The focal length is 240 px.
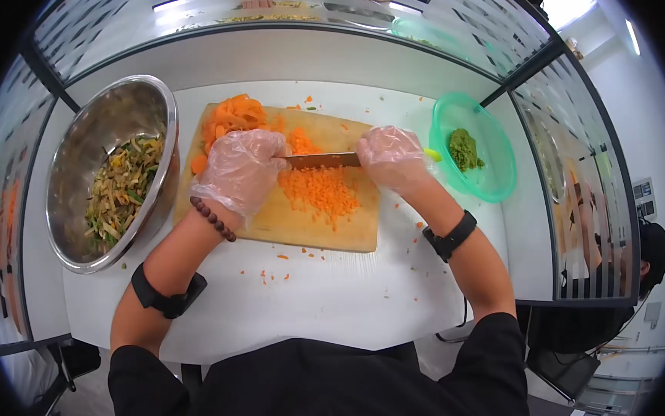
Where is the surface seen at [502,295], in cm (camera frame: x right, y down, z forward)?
(24.6, 12.1, 25.5)

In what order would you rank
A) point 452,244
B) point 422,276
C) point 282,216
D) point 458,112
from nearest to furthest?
point 452,244 < point 282,216 < point 422,276 < point 458,112

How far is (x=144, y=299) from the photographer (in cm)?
17.5

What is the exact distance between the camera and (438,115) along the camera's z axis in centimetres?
38.0

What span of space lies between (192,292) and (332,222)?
0.225 metres

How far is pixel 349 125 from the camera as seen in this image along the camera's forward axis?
385mm

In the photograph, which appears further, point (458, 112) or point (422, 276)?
point (458, 112)

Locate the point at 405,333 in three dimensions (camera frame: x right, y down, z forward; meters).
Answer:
(0.124, 0.209, 0.342)

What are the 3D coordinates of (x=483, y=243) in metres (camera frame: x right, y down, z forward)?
(0.209, 0.046, 0.274)

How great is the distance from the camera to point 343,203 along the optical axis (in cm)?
35.1

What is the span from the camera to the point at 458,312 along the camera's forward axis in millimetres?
369

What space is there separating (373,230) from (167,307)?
1.004 ft

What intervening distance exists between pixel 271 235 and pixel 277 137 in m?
0.137

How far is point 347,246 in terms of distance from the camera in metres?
0.339

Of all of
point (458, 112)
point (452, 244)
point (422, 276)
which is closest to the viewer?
point (452, 244)

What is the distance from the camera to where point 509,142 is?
406mm

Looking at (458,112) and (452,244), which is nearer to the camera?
(452,244)

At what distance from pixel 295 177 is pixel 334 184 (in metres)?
0.058

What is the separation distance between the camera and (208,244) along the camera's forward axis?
0.219 m

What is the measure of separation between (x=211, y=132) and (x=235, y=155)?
11.1cm

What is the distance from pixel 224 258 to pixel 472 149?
52.5cm

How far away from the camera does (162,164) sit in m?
0.207
